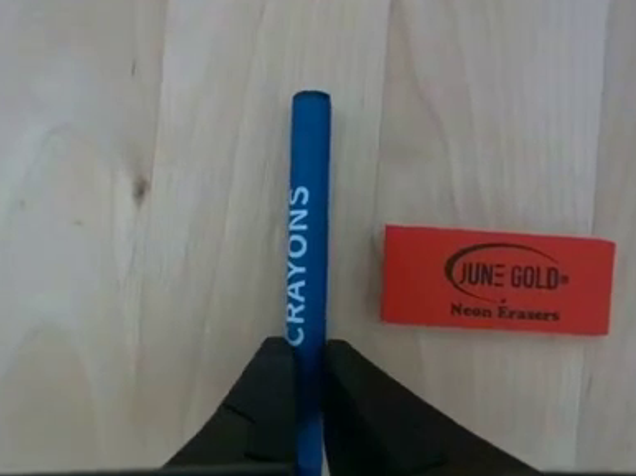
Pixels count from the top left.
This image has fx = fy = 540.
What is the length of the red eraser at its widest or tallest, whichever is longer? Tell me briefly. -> The real-world length of the red eraser comes to approximately 4.3 cm.
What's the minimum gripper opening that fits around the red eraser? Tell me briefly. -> The breadth of the red eraser is about 1.8 cm.
